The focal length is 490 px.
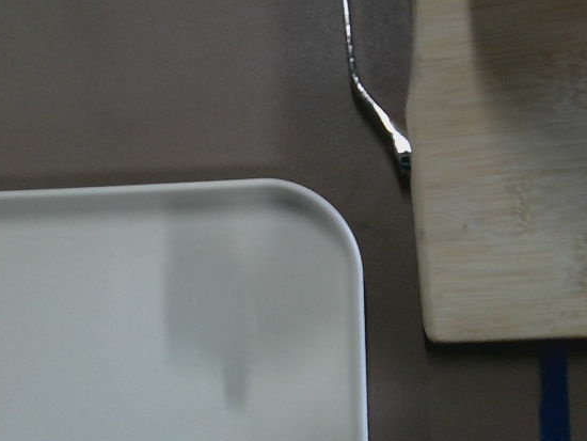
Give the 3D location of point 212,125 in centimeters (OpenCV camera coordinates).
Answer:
(-3.1, -3.6, 19.0)

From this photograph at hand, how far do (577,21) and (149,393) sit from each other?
0.201 m

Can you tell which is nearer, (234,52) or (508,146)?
(508,146)

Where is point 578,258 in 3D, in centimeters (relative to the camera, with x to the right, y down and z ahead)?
(9.1, 1.2, 15.7)

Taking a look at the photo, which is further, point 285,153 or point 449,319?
point 285,153

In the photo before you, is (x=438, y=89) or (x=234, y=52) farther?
(x=234, y=52)

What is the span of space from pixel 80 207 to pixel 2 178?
38 millimetres

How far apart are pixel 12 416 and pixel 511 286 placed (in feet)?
0.677

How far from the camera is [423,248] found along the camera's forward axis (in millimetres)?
167

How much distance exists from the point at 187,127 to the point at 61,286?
0.084 meters

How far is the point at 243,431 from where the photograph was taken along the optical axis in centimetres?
18.9

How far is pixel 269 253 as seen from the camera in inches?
7.33

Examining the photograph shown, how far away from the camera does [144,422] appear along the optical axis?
19.7 centimetres

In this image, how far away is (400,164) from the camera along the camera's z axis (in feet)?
0.566

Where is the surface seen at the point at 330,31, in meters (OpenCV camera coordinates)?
(0.013, -0.069, 0.181)

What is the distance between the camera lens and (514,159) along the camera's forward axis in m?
0.159

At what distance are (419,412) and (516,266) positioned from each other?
0.210 feet

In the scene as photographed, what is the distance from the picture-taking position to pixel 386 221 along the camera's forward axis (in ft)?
0.588

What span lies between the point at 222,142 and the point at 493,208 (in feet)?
0.329

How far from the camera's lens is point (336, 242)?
0.592ft

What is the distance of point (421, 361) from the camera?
0.178 m
